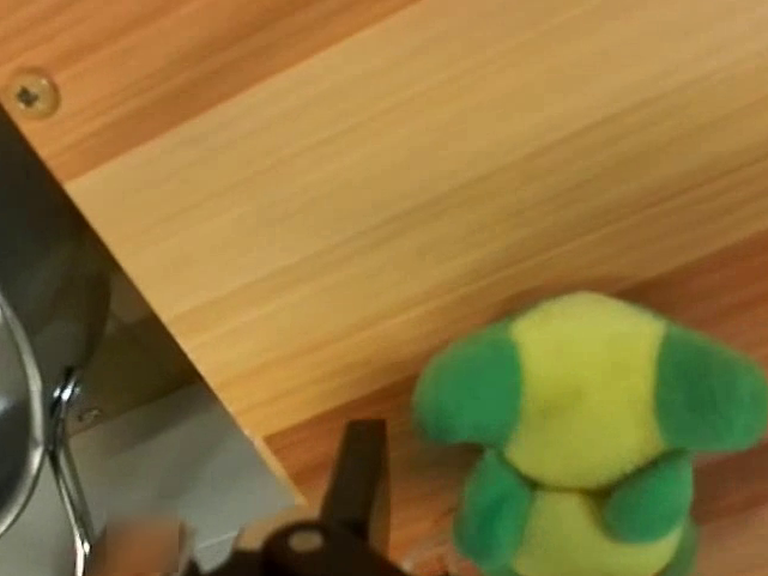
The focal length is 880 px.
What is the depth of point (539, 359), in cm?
14.3
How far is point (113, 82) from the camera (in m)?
0.142
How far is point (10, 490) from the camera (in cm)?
18.9
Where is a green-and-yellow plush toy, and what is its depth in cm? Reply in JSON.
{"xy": [585, 386], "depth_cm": 14.3}
